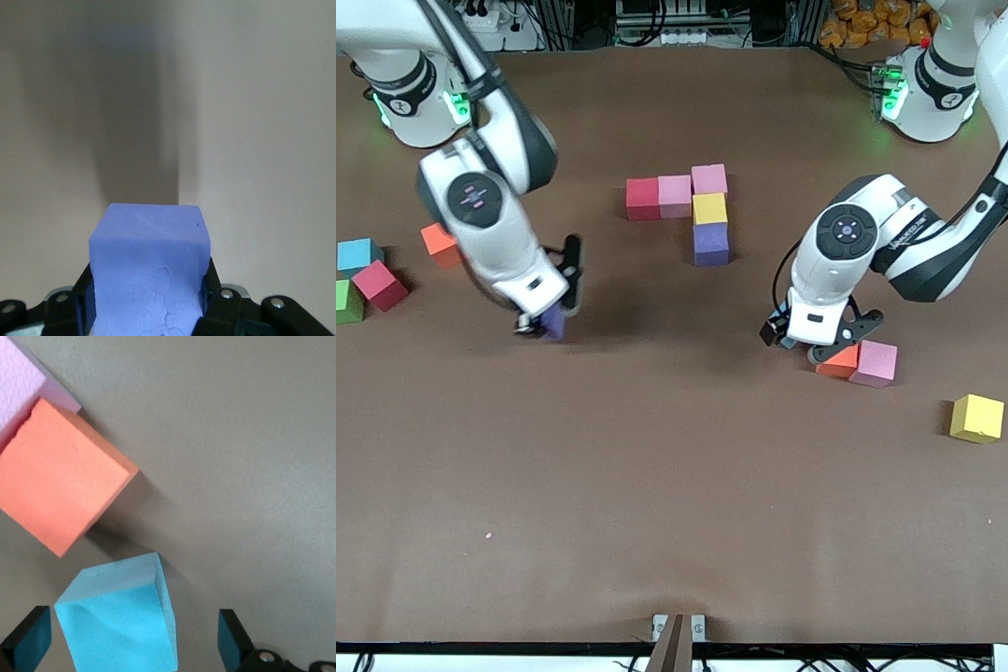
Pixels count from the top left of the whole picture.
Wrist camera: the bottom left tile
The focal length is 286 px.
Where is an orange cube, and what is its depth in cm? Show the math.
Position in the image: (57, 475)
Edge pixels: (12, 439), (101, 513)
Apparent size = sqrt((101 - 12)^2 + (513 - 439)^2) = 116 px
Actual size: about 6.1 cm
Distance from the camera = focal length * actual size / apparent size = 286 * 6.1 / 116 = 15.0 cm
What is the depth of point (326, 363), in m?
0.189
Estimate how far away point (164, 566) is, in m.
0.219
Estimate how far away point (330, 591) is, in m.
0.217
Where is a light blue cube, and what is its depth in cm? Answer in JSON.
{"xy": [118, 626], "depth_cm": 16.6}
